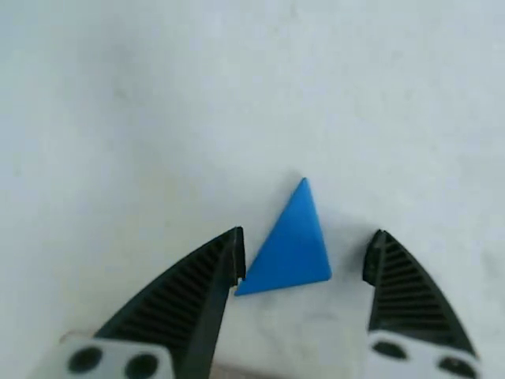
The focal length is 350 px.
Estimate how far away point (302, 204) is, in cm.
13.4
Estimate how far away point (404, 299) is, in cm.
9.3
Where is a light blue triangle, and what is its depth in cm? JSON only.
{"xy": [288, 253], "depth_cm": 13.5}
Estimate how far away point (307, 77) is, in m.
0.138
